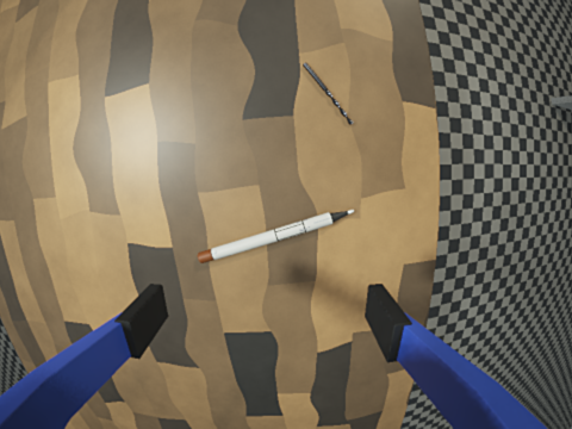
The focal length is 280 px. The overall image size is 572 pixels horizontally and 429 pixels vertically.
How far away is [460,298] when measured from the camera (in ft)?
3.419

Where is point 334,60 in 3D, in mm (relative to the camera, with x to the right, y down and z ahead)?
(41, -131, 211)

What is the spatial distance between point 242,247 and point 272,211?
1.53 inches

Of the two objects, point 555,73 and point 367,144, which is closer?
point 367,144

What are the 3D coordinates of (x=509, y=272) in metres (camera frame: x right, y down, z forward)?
(1.078, 0.278, 1.035)

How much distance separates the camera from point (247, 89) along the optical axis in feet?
0.702

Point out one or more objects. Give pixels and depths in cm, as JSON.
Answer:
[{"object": "pen", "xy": [271, 236], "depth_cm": 22.9}]

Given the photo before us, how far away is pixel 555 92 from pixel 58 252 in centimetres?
187.2

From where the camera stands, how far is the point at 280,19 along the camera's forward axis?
20.2 centimetres

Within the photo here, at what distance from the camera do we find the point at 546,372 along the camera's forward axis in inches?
50.16

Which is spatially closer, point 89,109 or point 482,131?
point 89,109

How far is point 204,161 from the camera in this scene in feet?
0.736

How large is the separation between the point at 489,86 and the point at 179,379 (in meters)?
1.336

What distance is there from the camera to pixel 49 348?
261mm

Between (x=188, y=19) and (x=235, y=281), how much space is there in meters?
0.242

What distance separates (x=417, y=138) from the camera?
0.227m

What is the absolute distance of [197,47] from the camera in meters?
0.203
